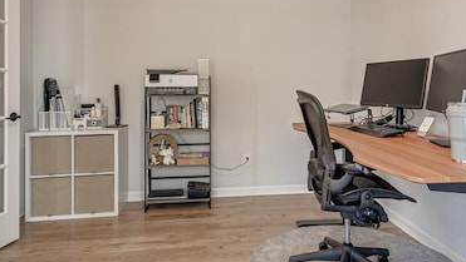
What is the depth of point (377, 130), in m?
1.958
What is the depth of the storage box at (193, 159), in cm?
293.2
